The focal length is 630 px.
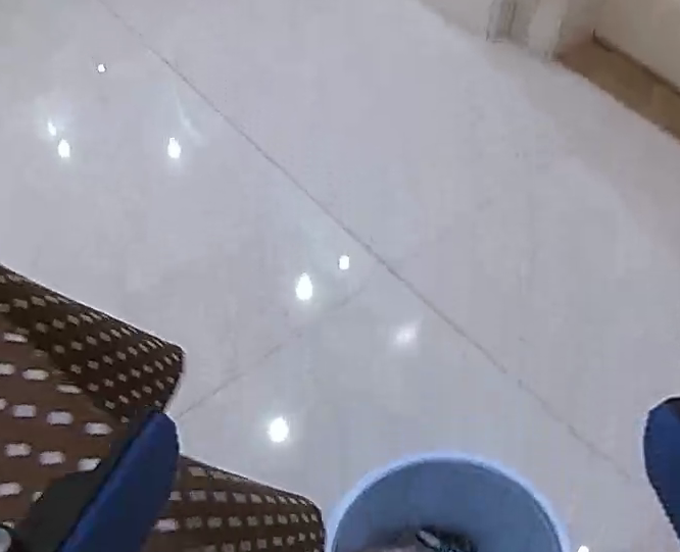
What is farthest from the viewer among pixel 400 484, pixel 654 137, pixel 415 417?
pixel 654 137

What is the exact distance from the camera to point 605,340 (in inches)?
40.11

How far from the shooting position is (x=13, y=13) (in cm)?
162.0

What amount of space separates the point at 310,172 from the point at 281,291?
29.1 cm

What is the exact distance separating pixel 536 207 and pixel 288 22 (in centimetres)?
84.8

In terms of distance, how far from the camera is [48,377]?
0.565 ft

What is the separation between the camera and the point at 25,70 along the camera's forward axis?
1.436 m

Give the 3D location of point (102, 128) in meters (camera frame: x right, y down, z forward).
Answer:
(-0.531, -0.318, 1.301)

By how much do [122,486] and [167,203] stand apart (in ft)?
3.700

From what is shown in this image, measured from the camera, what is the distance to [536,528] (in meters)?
0.603

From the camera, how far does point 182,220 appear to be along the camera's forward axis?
3.759 feet

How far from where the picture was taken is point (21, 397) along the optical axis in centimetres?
16.5

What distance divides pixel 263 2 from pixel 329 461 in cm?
129.7

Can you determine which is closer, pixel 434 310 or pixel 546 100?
pixel 434 310

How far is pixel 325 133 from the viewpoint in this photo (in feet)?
4.296

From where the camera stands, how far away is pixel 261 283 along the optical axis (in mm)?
1068

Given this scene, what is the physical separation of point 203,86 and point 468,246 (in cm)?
72.3

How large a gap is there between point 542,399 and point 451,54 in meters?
0.961

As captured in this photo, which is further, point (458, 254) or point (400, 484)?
point (458, 254)

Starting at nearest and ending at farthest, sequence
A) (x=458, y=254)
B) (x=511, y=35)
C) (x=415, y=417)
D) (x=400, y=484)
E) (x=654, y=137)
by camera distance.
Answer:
(x=400, y=484) < (x=415, y=417) < (x=458, y=254) < (x=654, y=137) < (x=511, y=35)

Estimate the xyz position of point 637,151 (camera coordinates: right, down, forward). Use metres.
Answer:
(0.690, -0.288, 1.334)

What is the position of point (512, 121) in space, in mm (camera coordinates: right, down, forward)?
(388, -350, 1365)

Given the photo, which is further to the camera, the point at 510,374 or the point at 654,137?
the point at 654,137
